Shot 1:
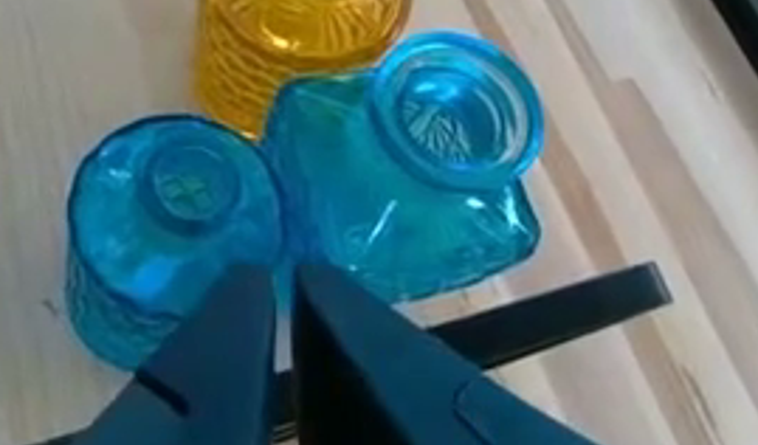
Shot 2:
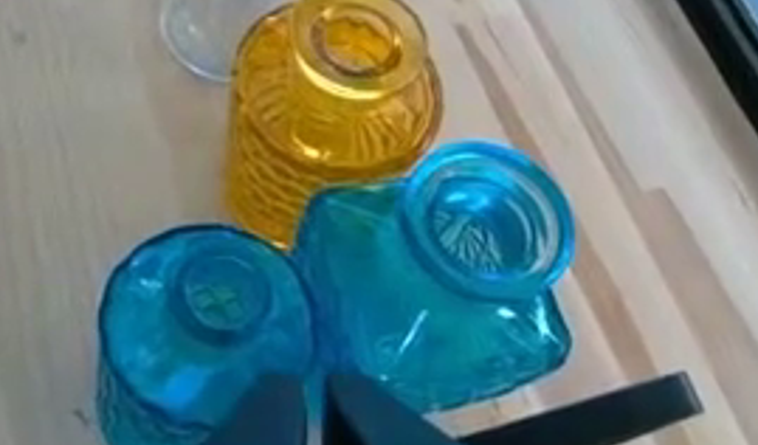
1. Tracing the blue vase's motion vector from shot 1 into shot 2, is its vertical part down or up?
down
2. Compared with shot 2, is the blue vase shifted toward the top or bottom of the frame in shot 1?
top
